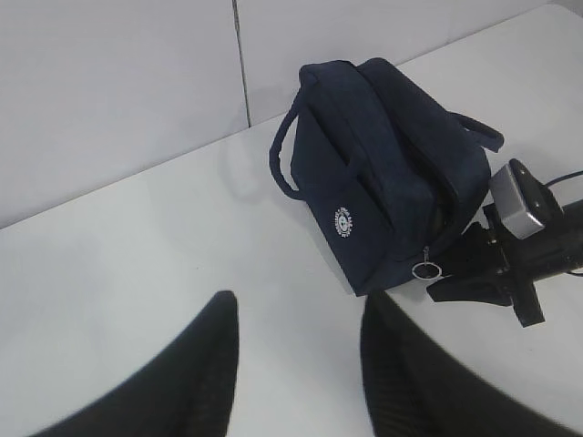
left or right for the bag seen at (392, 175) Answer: Right
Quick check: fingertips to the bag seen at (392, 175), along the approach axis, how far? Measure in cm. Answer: 27.8 centimeters
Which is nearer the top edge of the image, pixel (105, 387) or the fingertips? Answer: The fingertips
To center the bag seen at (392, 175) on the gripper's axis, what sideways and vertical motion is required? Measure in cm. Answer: 8.4 centimeters right, 4.2 centimeters down
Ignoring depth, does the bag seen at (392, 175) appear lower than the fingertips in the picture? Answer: No
